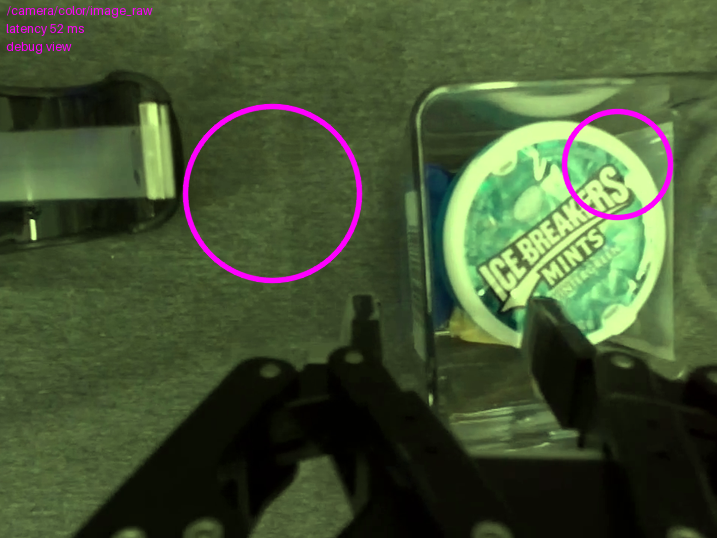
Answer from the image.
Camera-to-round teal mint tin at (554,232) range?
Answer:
roughly 17.0 cm
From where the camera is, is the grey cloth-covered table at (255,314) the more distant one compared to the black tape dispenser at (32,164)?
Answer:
yep
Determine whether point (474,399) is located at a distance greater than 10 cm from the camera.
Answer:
yep
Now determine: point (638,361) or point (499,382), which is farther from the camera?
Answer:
point (499,382)
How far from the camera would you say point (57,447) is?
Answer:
roughly 21.6 cm
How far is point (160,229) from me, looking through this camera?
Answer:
roughly 21.4 cm
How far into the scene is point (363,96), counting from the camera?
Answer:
roughly 21.8 cm
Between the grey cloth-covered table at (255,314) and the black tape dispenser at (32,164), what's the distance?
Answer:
roughly 9.6 cm
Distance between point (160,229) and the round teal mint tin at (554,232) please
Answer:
roughly 14.5 cm
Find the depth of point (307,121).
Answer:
roughly 21.6 cm
